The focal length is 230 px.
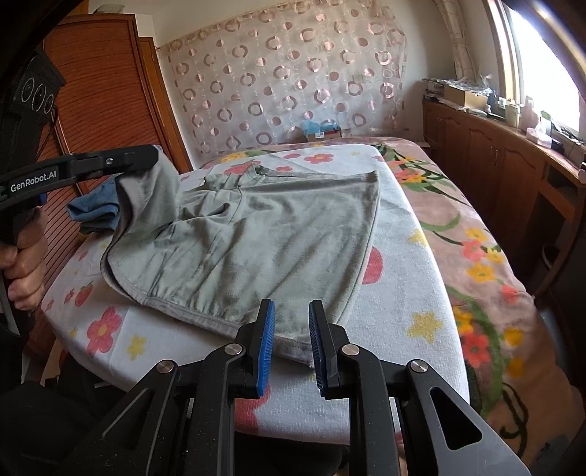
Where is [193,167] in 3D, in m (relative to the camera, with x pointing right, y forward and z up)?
(-1.079, 2.290, 0.953)

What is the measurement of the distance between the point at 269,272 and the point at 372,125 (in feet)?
6.768

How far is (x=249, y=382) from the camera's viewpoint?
0.218ft

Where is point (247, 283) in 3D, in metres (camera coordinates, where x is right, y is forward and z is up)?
(-0.036, 0.192, -0.027)

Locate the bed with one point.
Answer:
[487,256]

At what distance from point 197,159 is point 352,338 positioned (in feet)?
8.516

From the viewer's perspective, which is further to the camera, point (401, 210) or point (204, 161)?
point (204, 161)

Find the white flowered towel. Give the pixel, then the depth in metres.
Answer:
(403, 293), 0.154 metres

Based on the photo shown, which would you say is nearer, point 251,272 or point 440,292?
point 440,292

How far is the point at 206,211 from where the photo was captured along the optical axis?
0.300 meters

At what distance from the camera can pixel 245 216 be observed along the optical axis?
27.3 centimetres

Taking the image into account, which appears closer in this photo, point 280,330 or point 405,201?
point 280,330

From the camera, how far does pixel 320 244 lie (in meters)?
0.211

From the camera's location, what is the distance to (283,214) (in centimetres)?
26.2

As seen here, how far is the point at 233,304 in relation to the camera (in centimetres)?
17.7

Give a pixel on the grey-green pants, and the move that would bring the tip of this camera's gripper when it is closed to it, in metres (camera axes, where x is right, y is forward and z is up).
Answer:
(264,238), offset (-0.027, 0.105, 0.050)

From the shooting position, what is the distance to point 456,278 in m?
0.425

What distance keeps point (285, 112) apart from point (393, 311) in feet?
6.978

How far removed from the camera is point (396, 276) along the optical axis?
0.548 ft

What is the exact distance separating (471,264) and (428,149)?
1661 millimetres
